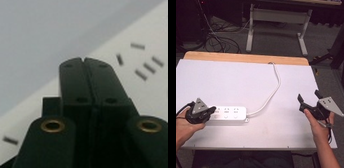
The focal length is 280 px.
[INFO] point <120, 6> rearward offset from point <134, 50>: 6.6 cm
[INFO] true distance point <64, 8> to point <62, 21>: 1.5 cm
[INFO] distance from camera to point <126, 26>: 21.1 cm
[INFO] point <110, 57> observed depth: 15.6 cm
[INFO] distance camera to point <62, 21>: 21.7 cm
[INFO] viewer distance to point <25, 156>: 6.5 cm
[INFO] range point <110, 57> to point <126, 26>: 6.4 cm
